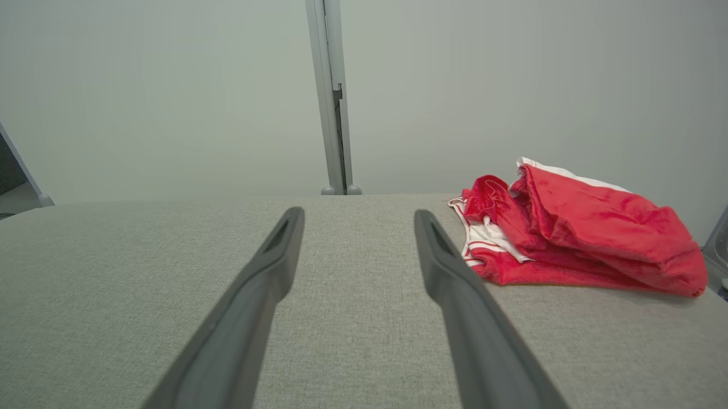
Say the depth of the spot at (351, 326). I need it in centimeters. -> 22.9
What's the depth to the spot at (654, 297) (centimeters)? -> 24.4
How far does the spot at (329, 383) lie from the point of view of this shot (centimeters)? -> 19.3
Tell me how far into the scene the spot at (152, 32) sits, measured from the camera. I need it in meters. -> 0.604
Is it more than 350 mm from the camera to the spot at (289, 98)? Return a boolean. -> True
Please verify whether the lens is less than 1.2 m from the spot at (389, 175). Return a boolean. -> True
